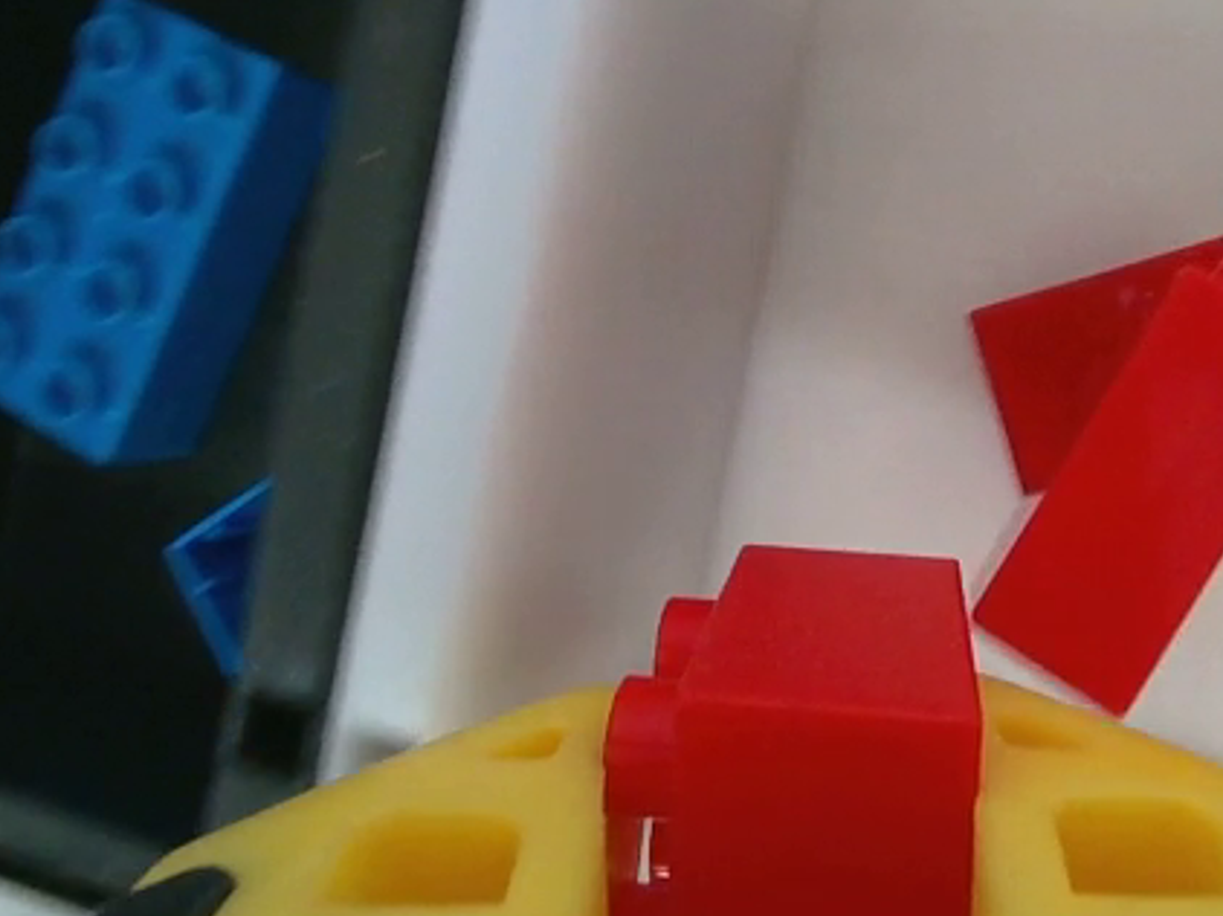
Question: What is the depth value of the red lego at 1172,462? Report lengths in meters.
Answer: Close to 0.103 m.

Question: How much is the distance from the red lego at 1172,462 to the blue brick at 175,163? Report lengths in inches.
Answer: Around 5.6 in.

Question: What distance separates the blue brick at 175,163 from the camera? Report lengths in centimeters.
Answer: Somewhere near 16.5 cm.

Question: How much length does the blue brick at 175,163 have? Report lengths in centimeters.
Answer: It measures roughly 6.5 cm.

